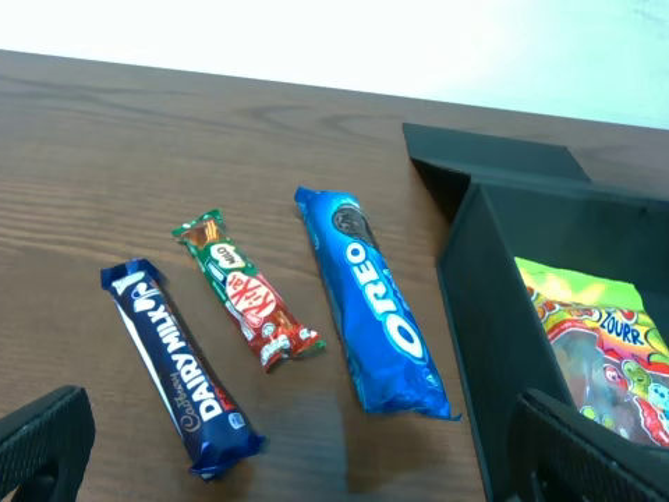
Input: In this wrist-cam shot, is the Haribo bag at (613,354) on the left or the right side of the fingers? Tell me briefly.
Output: Right, I think.
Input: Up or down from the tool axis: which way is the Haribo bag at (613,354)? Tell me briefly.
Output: It's down.
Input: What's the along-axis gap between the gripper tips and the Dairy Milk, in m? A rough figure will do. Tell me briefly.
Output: Approx. 0.11 metres.
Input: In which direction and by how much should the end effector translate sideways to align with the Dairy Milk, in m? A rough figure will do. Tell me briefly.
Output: 0.06 metres left, approximately.
